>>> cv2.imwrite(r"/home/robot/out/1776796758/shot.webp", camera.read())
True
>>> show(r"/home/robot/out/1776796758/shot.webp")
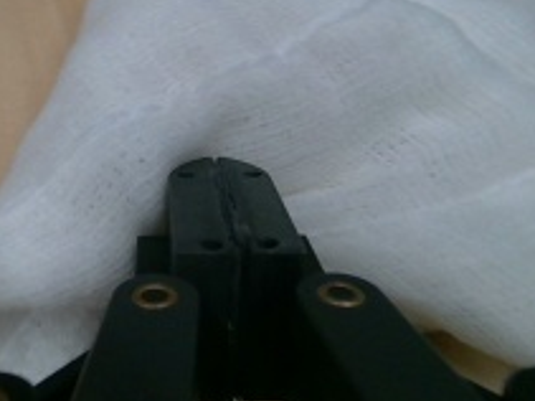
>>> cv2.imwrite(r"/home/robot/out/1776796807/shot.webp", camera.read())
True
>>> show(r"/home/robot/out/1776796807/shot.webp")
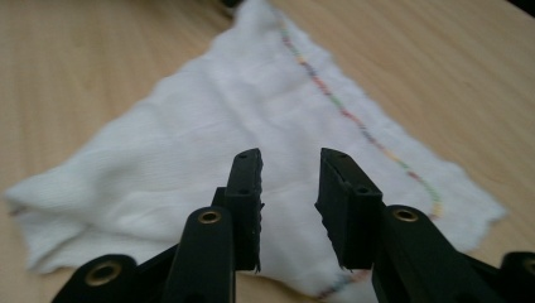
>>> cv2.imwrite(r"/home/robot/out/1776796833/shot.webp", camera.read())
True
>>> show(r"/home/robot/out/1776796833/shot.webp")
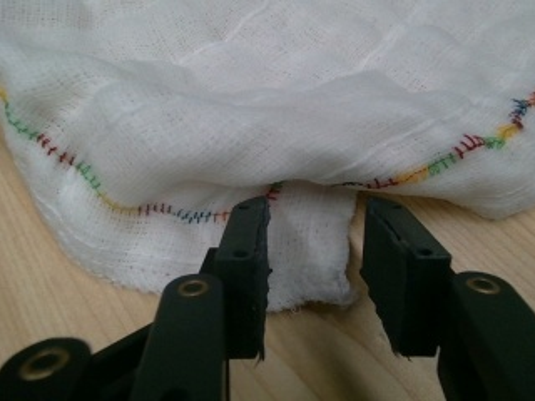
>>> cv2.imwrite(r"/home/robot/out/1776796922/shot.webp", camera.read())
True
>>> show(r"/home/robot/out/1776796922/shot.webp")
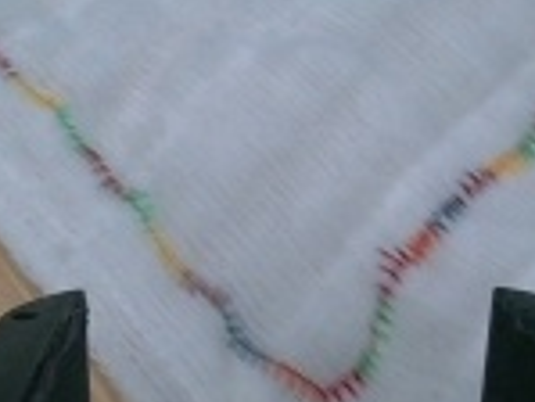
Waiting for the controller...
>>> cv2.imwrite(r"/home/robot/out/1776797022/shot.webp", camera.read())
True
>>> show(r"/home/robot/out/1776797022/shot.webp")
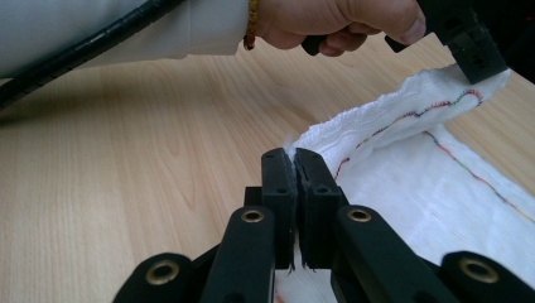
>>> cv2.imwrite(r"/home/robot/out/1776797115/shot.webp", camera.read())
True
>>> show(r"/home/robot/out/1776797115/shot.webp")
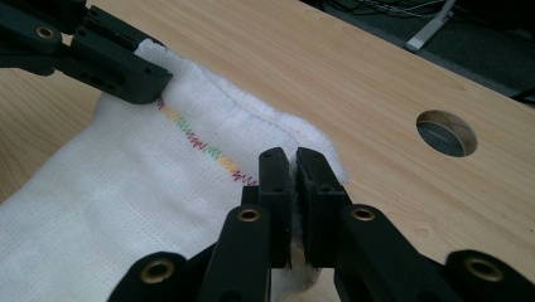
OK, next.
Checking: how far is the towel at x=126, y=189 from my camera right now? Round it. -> ~0.12m.
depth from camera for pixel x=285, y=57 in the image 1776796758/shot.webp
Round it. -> ~0.12m.
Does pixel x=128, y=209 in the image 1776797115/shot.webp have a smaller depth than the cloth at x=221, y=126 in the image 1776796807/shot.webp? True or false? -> True.
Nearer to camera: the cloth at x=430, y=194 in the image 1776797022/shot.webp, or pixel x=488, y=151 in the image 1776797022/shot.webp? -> The cloth at x=430, y=194 in the image 1776797022/shot.webp.
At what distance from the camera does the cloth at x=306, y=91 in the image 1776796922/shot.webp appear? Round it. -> ~0.18m.
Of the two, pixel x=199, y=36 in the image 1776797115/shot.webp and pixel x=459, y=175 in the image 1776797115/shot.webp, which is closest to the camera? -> Pixel x=459, y=175 in the image 1776797115/shot.webp.
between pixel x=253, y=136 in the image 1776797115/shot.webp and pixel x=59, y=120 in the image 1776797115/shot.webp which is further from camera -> Pixel x=59, y=120 in the image 1776797115/shot.webp.
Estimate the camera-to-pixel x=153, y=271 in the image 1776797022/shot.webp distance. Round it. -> ~0.06m.
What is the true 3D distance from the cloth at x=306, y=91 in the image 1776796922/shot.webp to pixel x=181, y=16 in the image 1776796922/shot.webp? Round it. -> ~0.04m.
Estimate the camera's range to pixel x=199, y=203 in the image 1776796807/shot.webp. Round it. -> ~0.15m.
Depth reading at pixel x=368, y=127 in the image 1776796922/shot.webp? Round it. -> ~0.18m.
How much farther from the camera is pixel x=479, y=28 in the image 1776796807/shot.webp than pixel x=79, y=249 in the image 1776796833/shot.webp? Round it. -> 0.19m.
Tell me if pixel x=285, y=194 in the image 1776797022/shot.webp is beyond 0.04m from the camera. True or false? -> True.
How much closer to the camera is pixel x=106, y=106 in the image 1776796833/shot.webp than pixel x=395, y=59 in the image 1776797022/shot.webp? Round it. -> 0.27m.
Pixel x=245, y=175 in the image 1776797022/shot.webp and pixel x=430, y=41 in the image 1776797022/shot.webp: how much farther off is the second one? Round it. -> ~0.19m.
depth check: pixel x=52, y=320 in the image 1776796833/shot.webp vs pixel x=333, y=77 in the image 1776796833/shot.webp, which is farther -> Pixel x=333, y=77 in the image 1776796833/shot.webp.
